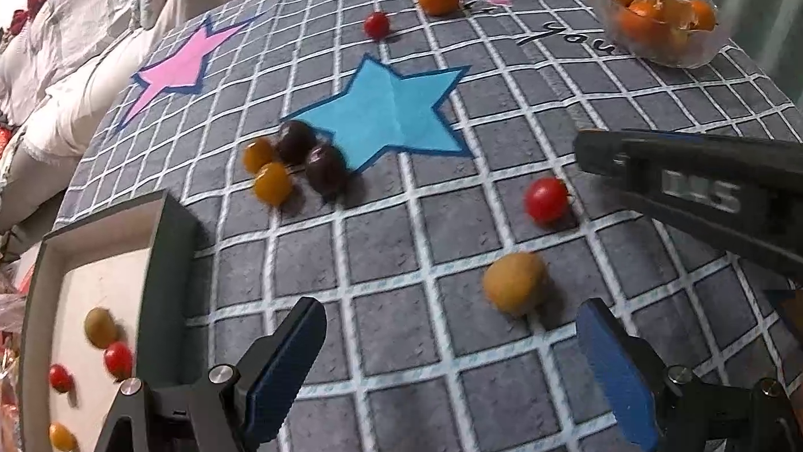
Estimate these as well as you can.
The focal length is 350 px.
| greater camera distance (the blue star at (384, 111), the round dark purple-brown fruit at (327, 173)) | the blue star |
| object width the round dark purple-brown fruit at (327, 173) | 0.022 m |
